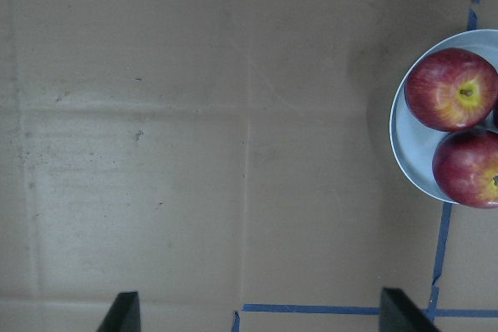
(1) In a horizontally flipped print of this photo, which half, right or left, should you tell a friend to check for the apple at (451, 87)?
Solution: left
(2) Swinging the camera right or left: which one points it more away from the apple?
Solution: left
